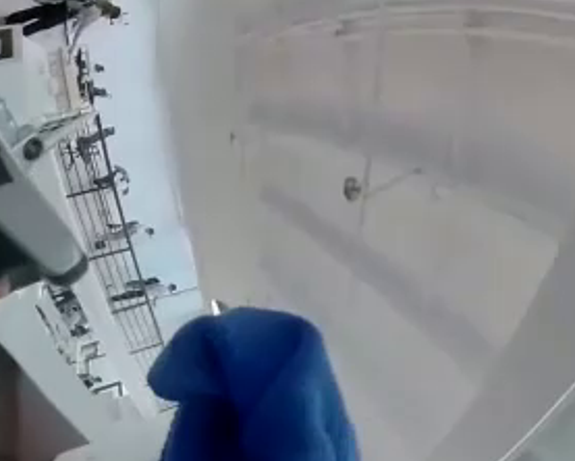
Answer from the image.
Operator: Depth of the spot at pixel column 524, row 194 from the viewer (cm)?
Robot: 190.5 cm.
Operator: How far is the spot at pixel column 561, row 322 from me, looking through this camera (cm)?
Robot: 59.2 cm.
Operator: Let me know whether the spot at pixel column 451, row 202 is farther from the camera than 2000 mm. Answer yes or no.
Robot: Yes.
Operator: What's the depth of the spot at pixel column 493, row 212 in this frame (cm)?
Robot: 212.6 cm.
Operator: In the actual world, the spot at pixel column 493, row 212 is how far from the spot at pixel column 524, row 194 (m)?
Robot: 0.275 m.
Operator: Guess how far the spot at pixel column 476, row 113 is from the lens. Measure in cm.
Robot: 213.2 cm.
